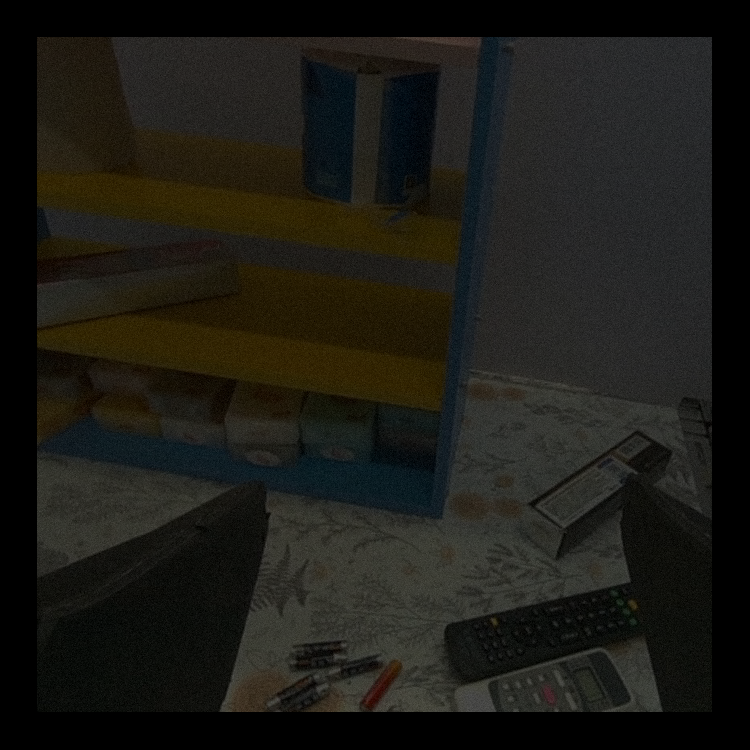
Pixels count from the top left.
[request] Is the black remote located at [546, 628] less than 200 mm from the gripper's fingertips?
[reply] Nope.
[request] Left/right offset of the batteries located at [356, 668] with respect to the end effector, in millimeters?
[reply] 69 mm left.
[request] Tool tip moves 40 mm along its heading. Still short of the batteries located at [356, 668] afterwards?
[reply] Yep.
